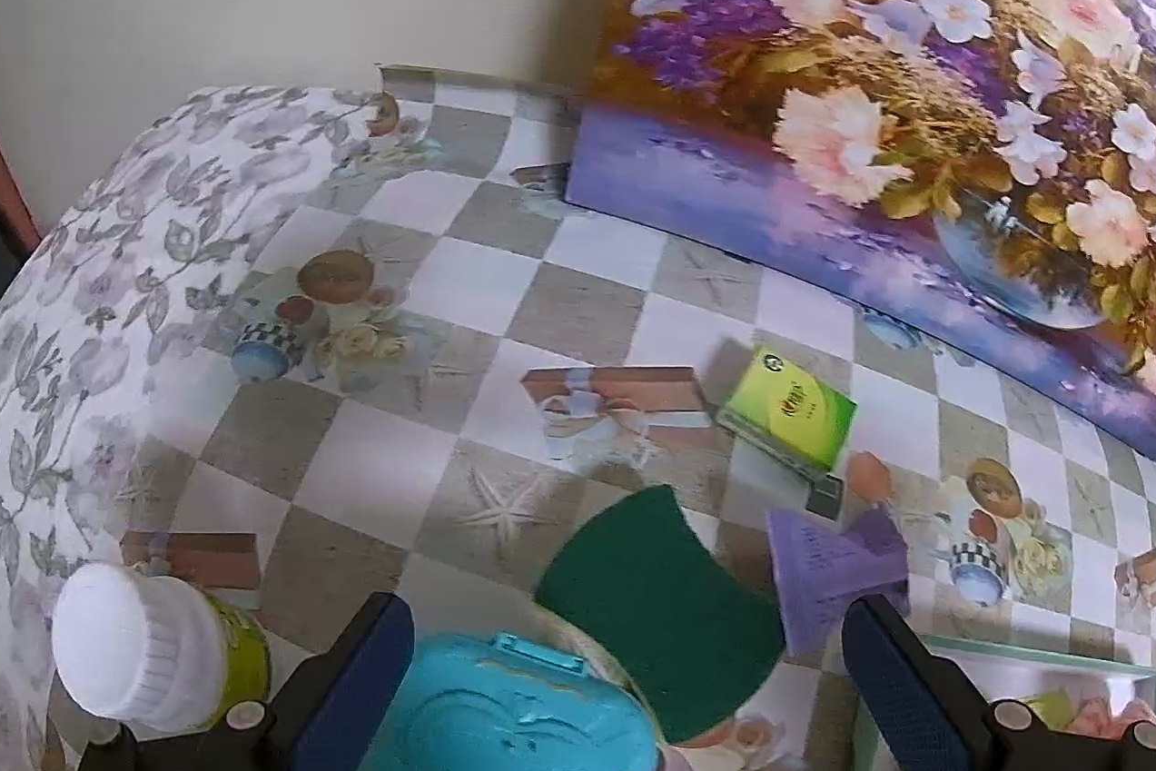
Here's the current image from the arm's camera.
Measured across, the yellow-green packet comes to 6.2 centimeters.
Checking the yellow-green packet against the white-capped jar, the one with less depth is the white-capped jar.
